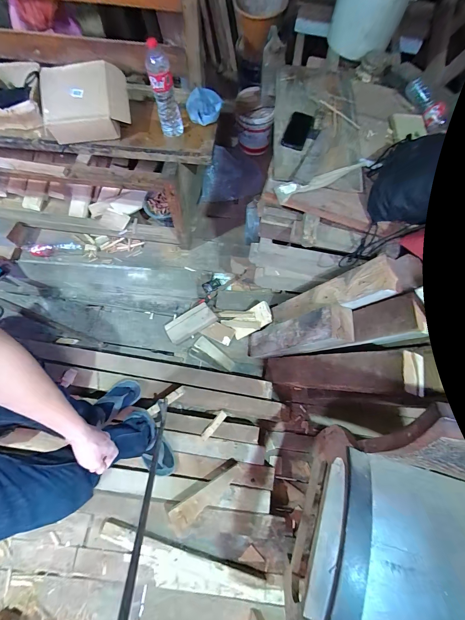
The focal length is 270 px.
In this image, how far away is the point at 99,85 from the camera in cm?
114.3

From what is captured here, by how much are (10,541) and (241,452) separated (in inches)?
36.86

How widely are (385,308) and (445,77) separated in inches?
47.59

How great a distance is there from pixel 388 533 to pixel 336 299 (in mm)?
697

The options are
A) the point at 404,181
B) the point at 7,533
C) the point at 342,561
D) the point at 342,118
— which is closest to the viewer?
the point at 7,533

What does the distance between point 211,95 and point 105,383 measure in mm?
1350

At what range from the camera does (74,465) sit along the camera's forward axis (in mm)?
609

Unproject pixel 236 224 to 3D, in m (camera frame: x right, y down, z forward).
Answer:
(0.025, -0.513, 1.637)

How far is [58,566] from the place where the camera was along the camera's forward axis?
1.020 meters

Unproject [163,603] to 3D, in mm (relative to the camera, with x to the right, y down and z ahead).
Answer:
(-257, 1088, 1009)

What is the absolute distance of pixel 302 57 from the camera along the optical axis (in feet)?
4.313

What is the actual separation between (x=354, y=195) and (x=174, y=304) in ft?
3.103

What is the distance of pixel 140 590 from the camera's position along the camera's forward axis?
1.016 metres

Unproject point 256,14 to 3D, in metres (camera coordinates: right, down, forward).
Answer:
(0.124, -1.507, 1.388)

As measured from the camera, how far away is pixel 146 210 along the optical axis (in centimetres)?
151.6

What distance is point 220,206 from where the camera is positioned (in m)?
1.630

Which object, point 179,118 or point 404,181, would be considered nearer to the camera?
point 404,181

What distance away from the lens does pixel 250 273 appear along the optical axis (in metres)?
1.372

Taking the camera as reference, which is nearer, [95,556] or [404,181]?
[404,181]

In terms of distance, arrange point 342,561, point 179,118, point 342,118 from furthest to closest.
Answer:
point 179,118
point 342,118
point 342,561

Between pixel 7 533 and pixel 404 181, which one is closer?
pixel 7 533

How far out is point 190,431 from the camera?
1.096m

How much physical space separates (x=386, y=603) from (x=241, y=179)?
1880 millimetres
